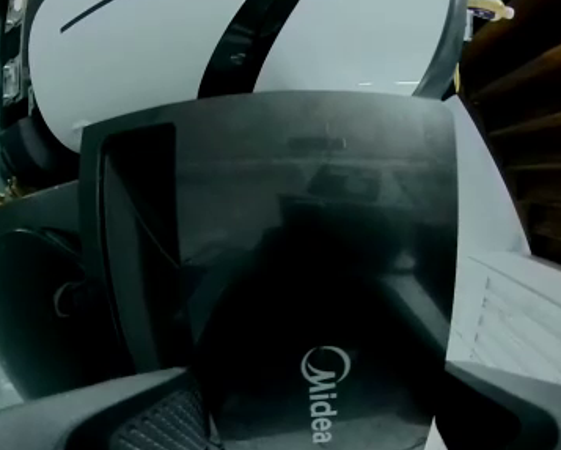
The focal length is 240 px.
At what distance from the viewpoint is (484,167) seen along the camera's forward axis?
4.400ft

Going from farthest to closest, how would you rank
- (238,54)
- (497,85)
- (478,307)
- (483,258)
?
(478,307) → (483,258) → (497,85) → (238,54)

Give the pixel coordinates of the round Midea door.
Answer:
(313,387)

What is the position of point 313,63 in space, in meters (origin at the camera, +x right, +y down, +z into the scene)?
(0.040, -0.248, 0.331)

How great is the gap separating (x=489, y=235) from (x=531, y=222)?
1.247 ft

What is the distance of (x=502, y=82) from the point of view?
911mm

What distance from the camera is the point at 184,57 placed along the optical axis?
0.317 m

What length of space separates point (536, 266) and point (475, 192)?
78.4cm

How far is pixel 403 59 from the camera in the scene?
1.000 feet

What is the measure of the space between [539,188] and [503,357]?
190.7 centimetres

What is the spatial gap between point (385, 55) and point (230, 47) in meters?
0.234

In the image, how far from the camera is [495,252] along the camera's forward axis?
1.467 metres

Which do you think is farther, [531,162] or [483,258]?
[483,258]

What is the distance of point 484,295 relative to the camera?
6.892 feet

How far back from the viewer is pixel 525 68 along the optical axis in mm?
690

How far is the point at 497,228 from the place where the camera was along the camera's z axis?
4.634 ft

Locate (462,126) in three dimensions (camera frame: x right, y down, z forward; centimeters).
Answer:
(125.1, -74.8, 133.1)
